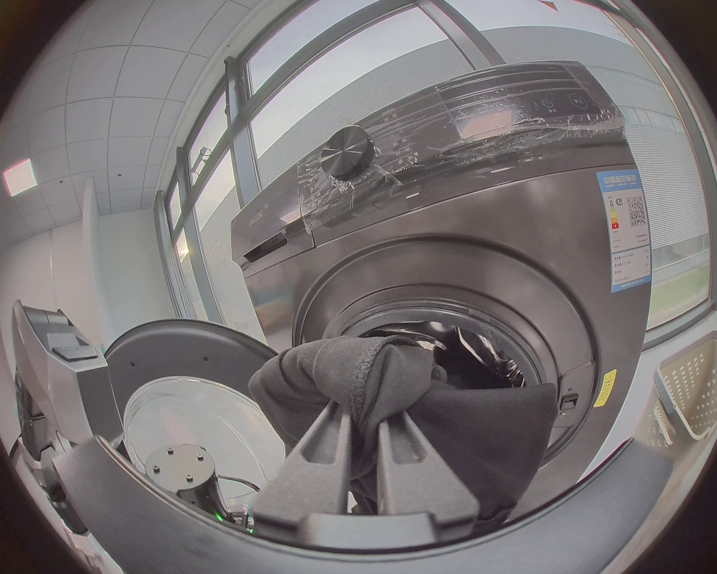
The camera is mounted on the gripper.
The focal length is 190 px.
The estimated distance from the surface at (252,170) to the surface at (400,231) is 148cm.
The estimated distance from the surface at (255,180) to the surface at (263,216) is 126cm.
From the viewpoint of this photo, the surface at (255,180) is 117cm away.
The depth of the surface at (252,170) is 116cm.
